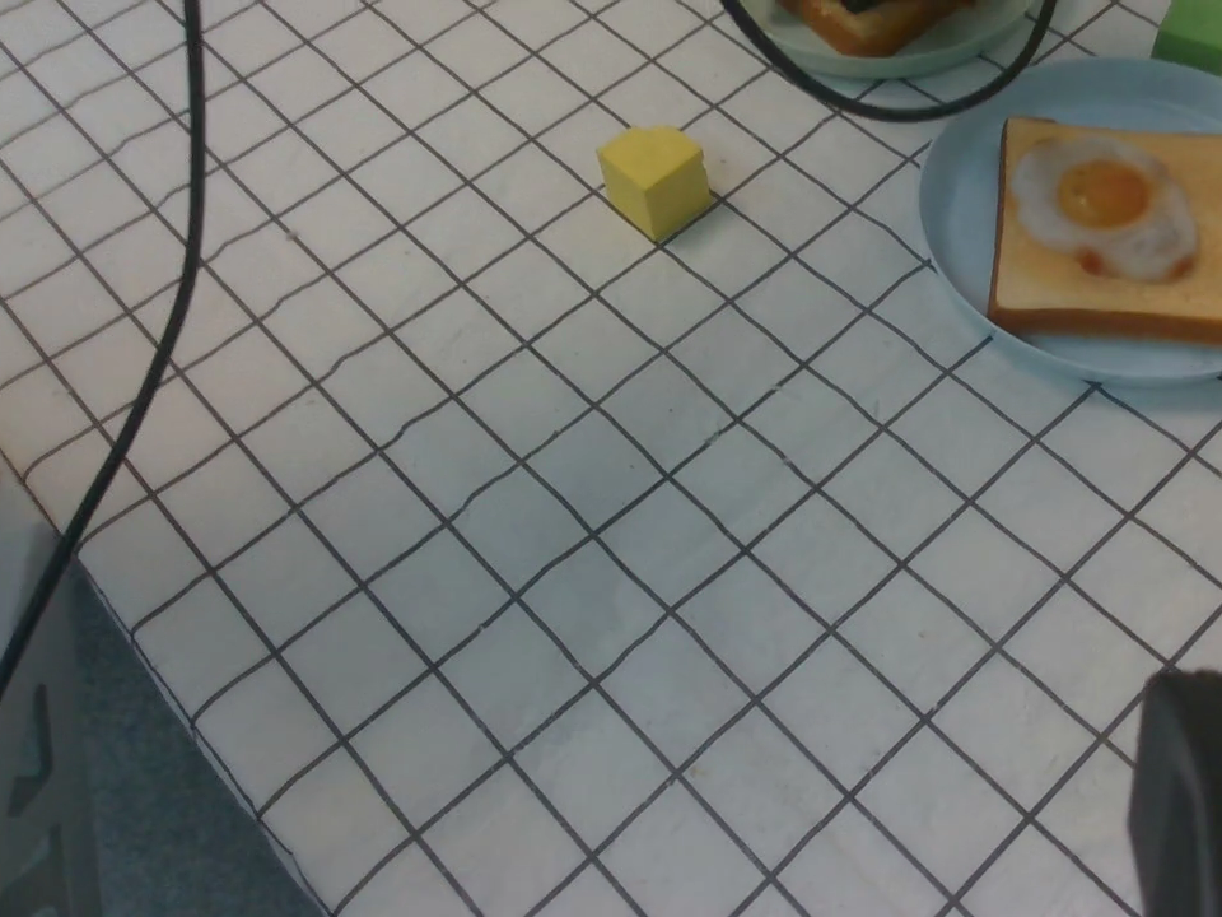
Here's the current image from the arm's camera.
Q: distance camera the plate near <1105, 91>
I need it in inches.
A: 22.3
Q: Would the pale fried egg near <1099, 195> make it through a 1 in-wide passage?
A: No.
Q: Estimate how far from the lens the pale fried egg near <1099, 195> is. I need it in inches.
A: 20.0
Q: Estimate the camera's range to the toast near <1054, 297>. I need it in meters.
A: 0.490
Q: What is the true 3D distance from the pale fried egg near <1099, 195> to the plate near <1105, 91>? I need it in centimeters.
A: 9.0
